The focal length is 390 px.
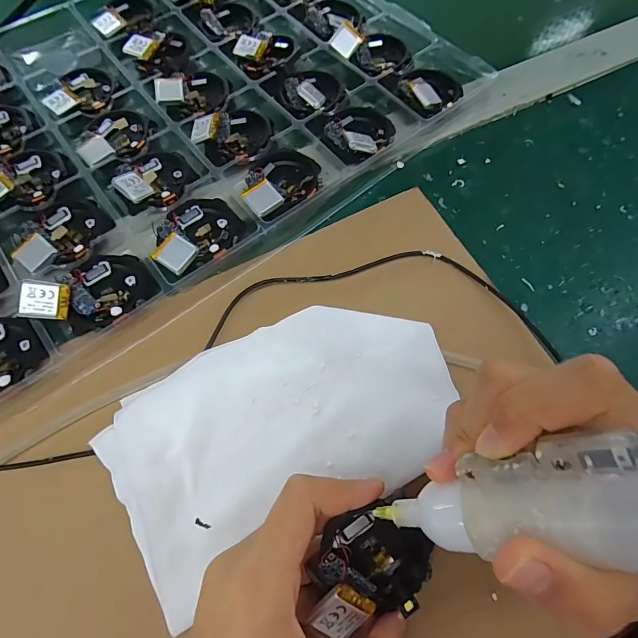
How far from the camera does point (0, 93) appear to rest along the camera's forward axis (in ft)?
1.020

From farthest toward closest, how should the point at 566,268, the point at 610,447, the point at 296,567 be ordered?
1. the point at 566,268
2. the point at 296,567
3. the point at 610,447

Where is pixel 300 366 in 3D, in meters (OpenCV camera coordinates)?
(-0.011, 0.028, 0.226)

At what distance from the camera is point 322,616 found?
0.165 meters

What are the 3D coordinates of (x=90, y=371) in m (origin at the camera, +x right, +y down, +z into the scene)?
(-0.135, 0.031, 0.229)

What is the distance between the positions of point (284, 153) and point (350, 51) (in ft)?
0.375

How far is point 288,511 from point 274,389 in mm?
79

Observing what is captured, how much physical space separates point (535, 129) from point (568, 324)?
0.163 metres

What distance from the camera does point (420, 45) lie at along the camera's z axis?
1.046 feet

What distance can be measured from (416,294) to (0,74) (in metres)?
0.378

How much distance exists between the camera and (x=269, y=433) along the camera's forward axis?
8.48 inches

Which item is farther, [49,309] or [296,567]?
[49,309]

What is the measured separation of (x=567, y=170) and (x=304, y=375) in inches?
9.80

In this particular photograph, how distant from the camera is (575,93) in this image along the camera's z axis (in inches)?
12.53

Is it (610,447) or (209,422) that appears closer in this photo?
(610,447)

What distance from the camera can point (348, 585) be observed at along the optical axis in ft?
0.542

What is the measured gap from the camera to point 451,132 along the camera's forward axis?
301mm

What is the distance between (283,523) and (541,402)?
103mm

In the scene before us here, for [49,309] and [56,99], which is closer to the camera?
[49,309]

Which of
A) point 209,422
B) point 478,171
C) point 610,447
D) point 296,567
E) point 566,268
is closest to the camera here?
point 610,447

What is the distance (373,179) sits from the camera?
0.937 feet

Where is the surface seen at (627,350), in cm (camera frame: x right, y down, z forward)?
(19.1, 2.0, 24.0)

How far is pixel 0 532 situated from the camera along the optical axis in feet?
0.744
